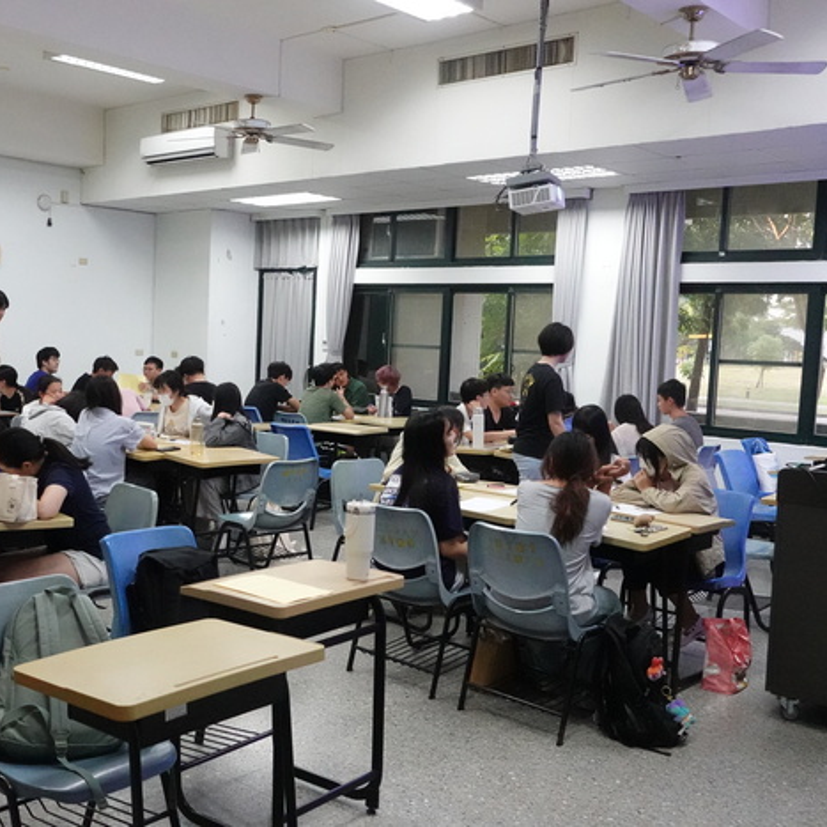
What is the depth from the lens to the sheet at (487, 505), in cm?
469.3
